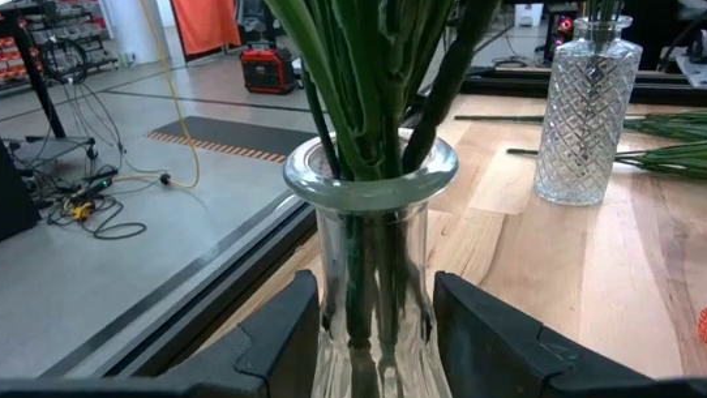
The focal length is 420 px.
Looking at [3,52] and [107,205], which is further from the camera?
[3,52]

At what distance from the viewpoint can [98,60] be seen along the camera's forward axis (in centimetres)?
493.9

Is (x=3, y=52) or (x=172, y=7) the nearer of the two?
(x=3, y=52)

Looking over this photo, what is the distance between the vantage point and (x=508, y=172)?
1.295 feet

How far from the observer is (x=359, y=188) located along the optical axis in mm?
80

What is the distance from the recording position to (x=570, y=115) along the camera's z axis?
314mm

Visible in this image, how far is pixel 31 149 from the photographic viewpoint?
280.1cm

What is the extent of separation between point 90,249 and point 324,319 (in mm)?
2170

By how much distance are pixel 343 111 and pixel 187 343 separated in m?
0.202

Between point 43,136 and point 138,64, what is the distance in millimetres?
2677

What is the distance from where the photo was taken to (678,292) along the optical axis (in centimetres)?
24.6

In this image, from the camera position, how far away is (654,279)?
25.7 centimetres

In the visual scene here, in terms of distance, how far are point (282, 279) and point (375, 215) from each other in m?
0.213

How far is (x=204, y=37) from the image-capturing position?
17.054 feet

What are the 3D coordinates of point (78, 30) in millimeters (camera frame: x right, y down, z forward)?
(-3302, -2024, 5000)

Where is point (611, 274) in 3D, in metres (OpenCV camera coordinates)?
(0.160, 0.047, 0.264)

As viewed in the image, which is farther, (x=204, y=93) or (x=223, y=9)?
(x=223, y=9)

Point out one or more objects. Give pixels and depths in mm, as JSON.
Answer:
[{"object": "white-flower vase", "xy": [372, 226], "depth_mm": 83}]
